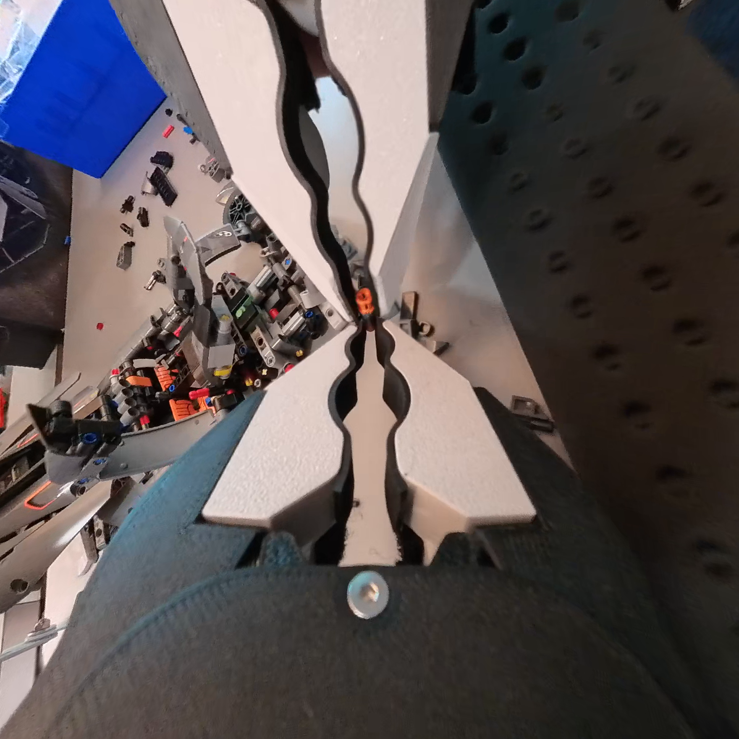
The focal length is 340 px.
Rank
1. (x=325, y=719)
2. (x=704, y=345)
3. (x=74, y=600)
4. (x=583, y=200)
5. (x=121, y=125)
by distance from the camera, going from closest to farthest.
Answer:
1. (x=325, y=719)
2. (x=704, y=345)
3. (x=583, y=200)
4. (x=74, y=600)
5. (x=121, y=125)

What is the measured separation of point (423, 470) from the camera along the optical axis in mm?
73

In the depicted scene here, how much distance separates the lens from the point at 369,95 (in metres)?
0.087

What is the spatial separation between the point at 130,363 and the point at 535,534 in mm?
274

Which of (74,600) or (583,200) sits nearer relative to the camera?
(583,200)

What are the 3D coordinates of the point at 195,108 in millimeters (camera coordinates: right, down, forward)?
(-49, -74, 93)

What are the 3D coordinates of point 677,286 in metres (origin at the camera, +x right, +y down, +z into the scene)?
(0.106, -0.029, 0.114)

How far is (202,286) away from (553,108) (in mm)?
173

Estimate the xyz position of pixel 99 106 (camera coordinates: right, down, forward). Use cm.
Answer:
(-30.8, -30.1, 37.9)

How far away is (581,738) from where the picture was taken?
0.126 ft

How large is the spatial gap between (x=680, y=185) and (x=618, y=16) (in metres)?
0.084

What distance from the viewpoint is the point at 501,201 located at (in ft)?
0.497

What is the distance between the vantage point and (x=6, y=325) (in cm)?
39.9

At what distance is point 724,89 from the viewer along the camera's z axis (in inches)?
4.52

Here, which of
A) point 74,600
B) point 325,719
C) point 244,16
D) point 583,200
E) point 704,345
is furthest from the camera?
point 74,600

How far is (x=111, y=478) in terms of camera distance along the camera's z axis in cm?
16.8

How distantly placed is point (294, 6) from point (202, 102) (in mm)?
41

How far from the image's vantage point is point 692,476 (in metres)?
0.106

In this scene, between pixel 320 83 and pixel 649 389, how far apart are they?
300mm

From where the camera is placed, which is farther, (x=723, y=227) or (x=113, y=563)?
(x=723, y=227)

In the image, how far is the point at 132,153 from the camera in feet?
1.381

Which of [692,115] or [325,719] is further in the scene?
[692,115]

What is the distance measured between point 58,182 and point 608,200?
0.702 m
